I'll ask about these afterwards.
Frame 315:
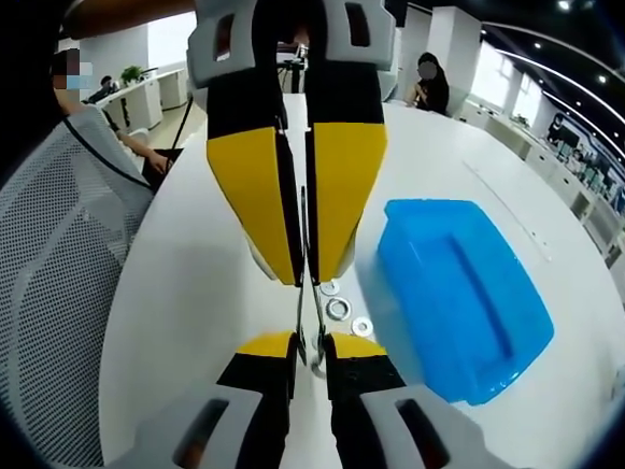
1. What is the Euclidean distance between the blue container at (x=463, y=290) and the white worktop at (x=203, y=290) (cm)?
approximately 23.6 centimeters
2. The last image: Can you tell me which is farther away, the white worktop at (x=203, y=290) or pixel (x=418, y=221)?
pixel (x=418, y=221)
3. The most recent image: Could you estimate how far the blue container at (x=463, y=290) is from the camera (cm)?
approximately 18.3 centimeters
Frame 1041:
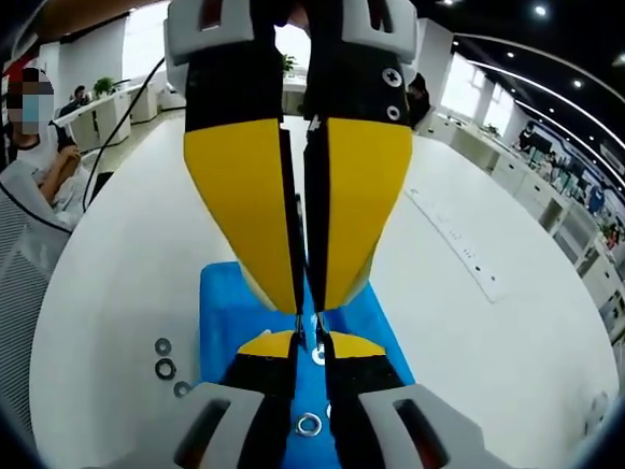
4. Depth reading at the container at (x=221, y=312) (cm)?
approximately 16.3 centimeters
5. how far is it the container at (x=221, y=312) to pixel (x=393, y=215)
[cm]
approximately 27.9 centimeters
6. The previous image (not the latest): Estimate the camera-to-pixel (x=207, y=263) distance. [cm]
approximately 18.6 centimeters
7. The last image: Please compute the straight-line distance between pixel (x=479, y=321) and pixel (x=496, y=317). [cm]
approximately 4.0 centimeters
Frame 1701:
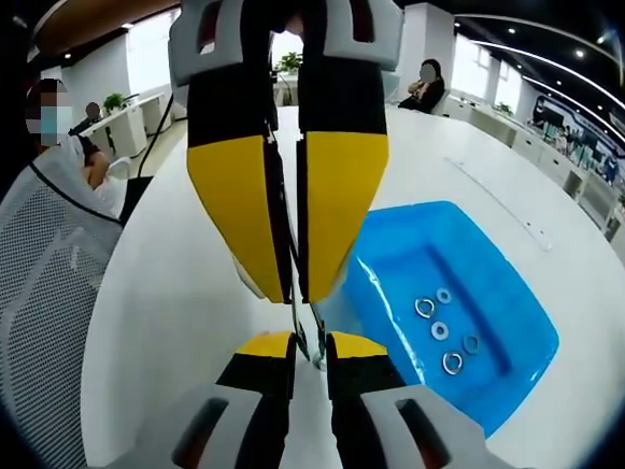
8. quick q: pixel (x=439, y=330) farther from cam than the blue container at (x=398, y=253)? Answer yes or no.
no
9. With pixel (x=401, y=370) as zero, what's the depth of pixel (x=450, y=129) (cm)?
approximately 52.7 centimeters
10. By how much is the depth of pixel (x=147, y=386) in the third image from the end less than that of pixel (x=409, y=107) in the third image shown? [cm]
172.8 centimeters
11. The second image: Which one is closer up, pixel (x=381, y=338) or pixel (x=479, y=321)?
pixel (x=381, y=338)
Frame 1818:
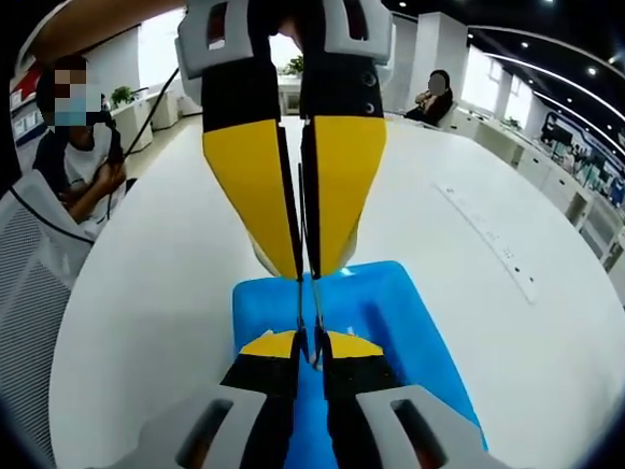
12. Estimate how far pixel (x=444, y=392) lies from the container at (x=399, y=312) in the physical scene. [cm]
approximately 7.4 centimeters
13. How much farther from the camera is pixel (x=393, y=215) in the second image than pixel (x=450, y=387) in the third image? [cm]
22.8 centimeters
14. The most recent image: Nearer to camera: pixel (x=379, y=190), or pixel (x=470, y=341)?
pixel (x=470, y=341)
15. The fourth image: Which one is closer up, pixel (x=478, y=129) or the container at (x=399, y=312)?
the container at (x=399, y=312)
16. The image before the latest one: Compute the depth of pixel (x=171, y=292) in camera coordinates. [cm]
approximately 16.8 centimeters
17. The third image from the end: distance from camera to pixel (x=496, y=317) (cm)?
approximately 21.1 centimeters
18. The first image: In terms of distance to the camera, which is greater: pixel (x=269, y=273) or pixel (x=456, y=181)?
pixel (x=456, y=181)
